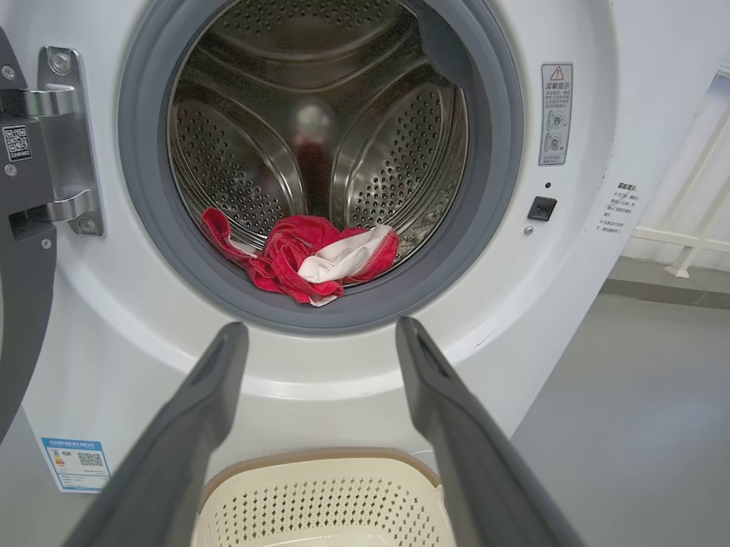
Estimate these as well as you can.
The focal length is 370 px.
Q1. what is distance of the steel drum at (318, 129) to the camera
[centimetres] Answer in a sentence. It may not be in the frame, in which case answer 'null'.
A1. The photo places the steel drum at (318, 129) at a depth of 56.1 centimeters.

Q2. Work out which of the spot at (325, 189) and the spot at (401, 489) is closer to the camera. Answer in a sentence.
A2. Comparing how far the spot at (325, 189) and the spot at (401, 489) are from the camera, the nearer is the spot at (401, 489).

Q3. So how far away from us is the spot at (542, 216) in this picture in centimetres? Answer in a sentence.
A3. The camera is separated from the spot at (542, 216) by 34.8 centimeters.

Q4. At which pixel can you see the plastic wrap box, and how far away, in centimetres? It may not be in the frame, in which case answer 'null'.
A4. null

